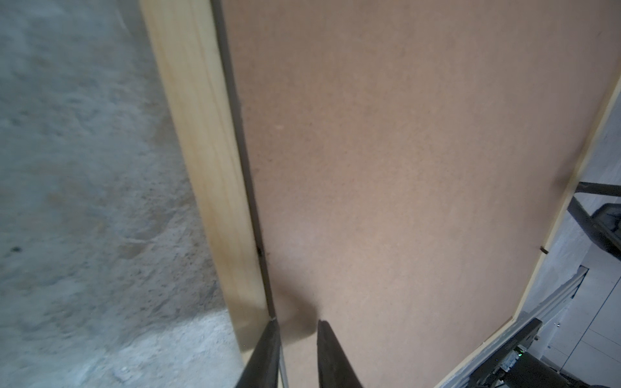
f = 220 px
### does the gripper need to shift right to line up with the brown board near (419,112)
A. No
B. Yes
B. Yes

### Up or down relative to the camera picture to get the arm pointing at the brown board near (419,112)?
A. down
B. up
B. up

### Still short of the brown board near (419,112) after the jaws advance 0.7 inches straight ahead?
A. Yes
B. No
A. Yes

